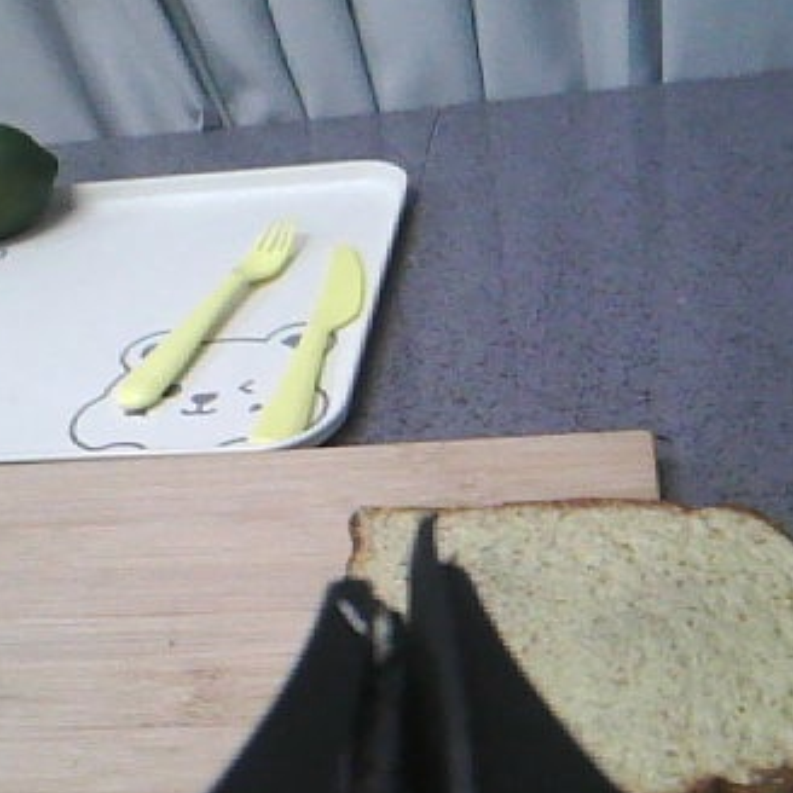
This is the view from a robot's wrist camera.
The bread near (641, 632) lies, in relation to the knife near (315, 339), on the right side of it in the image.
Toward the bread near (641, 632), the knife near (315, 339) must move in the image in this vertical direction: down.
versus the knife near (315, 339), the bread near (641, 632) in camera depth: closer
